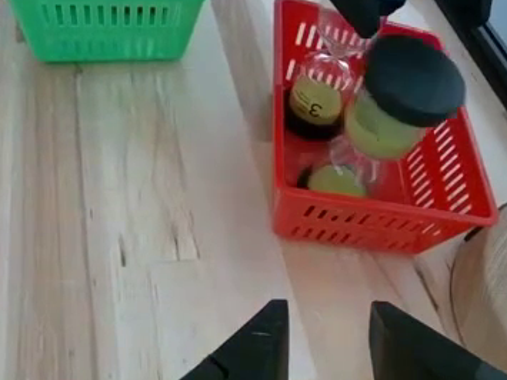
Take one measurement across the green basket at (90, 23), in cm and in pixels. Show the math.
Physical size ≈ 9.5 cm
Edge pixels: (19, 21), (194, 21)
Apparent size = 194 - 19 = 175 px
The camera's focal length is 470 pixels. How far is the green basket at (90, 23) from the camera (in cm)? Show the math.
Depth = focal length * physical size / apparent size = 470 * 9.5 / 175 = 25.5 cm
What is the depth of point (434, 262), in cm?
27.6
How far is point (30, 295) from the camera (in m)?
0.21
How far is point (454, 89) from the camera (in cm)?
19.5
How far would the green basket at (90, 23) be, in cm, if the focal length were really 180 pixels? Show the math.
Depth = focal length * physical size / apparent size = 180 * 9.5 / 175 = 9.8 cm
